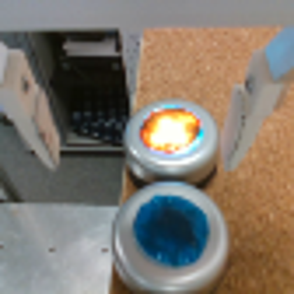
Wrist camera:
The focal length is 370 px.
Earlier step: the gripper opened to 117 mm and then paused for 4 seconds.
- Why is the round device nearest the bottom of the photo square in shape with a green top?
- It's round, and its top is blue.
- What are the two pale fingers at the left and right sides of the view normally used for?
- They are used to grip and hold objects.
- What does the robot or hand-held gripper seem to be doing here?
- Reaching toward two round button-like devices
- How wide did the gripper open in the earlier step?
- The gripper opened to 117 mm.
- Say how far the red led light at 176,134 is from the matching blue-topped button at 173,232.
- 76 millimetres
